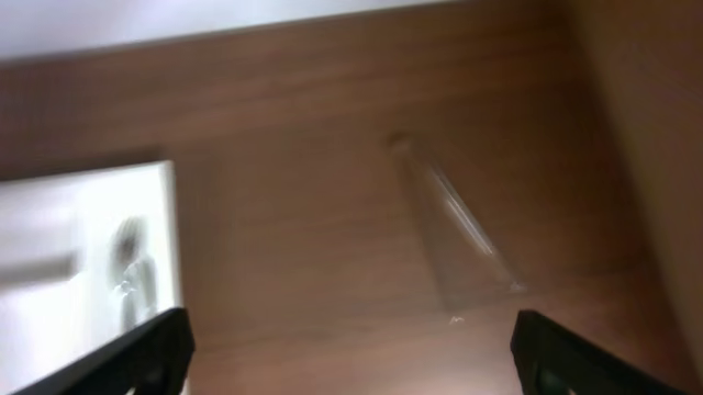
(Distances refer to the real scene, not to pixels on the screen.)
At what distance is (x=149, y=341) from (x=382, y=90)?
447 millimetres

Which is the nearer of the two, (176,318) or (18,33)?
(176,318)

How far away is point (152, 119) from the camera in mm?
455

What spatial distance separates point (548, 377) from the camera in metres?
0.079

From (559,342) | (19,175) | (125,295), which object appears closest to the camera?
(559,342)

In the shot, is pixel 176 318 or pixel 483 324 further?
pixel 483 324

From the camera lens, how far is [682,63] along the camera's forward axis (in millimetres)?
384

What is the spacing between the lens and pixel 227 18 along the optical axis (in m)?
0.472

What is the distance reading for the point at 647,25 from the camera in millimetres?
416

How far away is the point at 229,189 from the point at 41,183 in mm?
193

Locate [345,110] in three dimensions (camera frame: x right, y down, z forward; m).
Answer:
(-0.004, -0.113, 0.470)

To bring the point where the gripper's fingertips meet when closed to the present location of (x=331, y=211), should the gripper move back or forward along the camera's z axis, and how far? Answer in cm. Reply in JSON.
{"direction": "forward", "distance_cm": 34.6}

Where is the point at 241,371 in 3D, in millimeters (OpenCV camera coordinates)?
(-120, 197, 397)

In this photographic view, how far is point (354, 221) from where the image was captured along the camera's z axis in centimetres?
43.9

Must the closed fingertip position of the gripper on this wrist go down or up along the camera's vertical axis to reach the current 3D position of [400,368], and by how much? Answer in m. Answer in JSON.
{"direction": "down", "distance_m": 0.162}

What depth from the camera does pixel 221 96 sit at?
0.467 meters

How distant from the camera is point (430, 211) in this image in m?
0.447

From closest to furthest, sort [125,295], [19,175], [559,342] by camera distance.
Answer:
[559,342] → [125,295] → [19,175]

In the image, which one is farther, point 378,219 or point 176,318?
point 378,219

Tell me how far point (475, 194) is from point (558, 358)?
399 millimetres

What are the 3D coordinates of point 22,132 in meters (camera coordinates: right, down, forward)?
(-0.410, -0.080, 0.444)

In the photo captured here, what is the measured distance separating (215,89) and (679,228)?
1.957ft

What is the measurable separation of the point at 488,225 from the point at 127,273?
1.431 ft

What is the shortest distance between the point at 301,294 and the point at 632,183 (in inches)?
17.83

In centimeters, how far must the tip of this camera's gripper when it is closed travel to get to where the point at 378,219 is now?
34.8

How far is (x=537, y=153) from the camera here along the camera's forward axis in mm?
470

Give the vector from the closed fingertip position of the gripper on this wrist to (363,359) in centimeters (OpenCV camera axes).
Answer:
(1.7, 15.2, 31.1)
